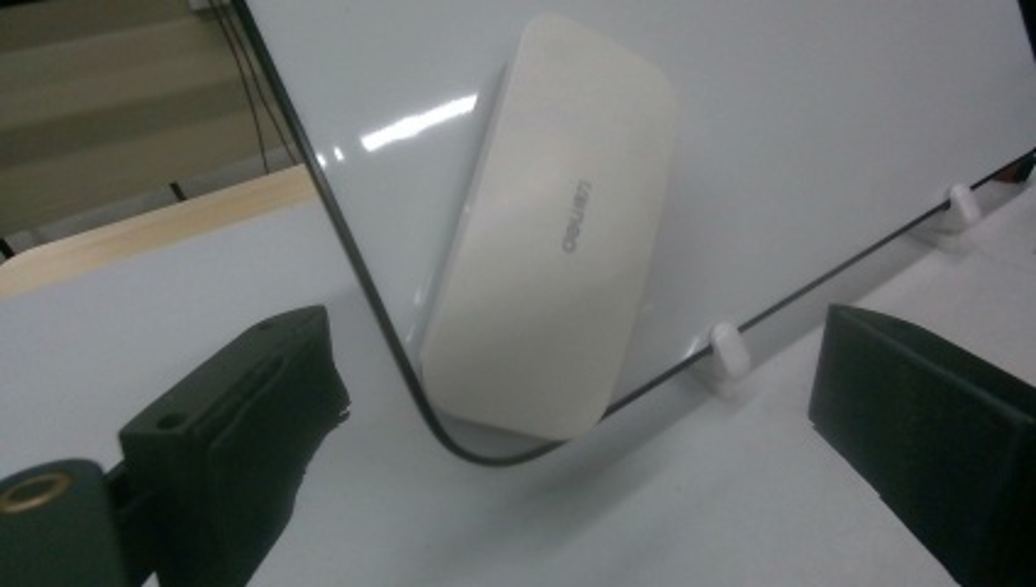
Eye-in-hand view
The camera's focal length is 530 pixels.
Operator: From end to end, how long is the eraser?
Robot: 13 centimeters
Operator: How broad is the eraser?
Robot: 6 centimeters
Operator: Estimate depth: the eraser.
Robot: 16 centimeters
